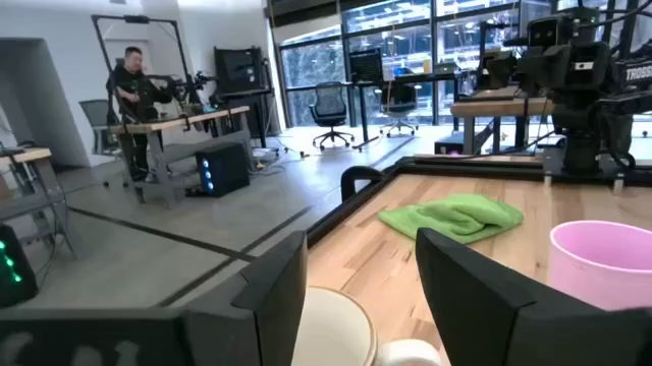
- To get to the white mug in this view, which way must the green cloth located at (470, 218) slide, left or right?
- left
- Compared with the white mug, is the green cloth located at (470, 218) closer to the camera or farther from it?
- farther
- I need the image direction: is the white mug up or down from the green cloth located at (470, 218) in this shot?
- down
